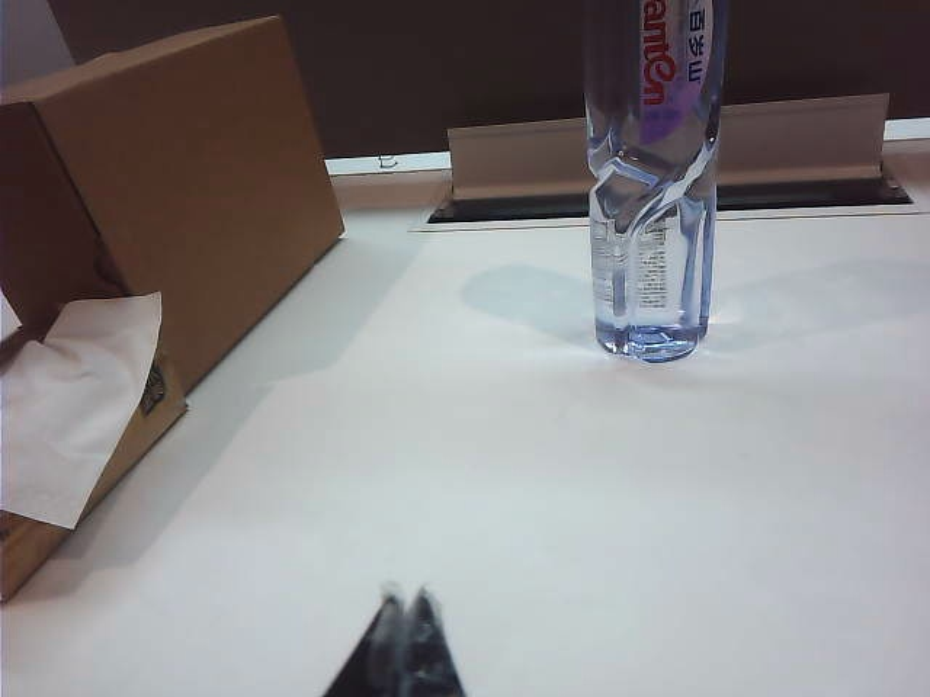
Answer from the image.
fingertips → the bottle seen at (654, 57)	25.2 cm
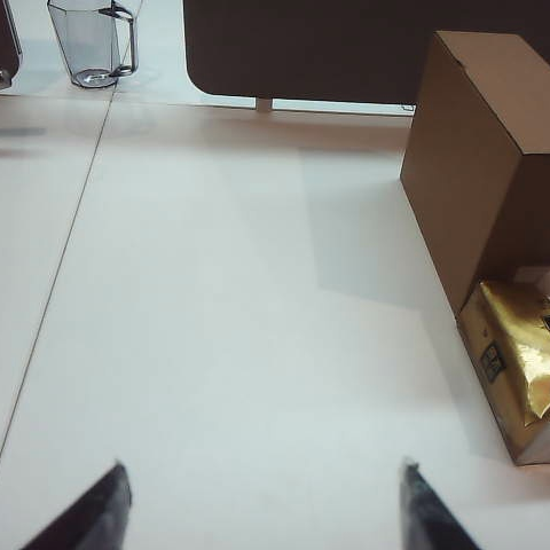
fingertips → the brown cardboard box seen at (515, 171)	33.7 cm
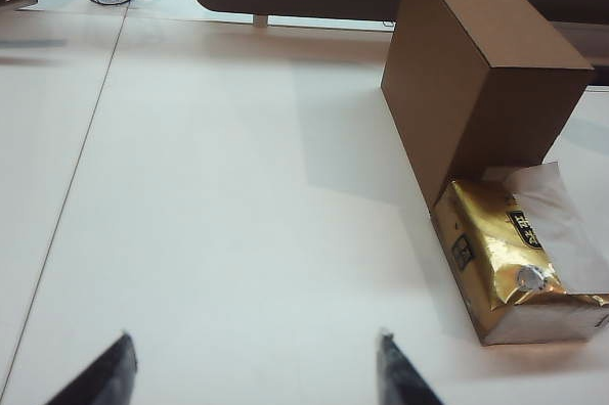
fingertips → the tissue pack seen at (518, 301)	31.2 cm
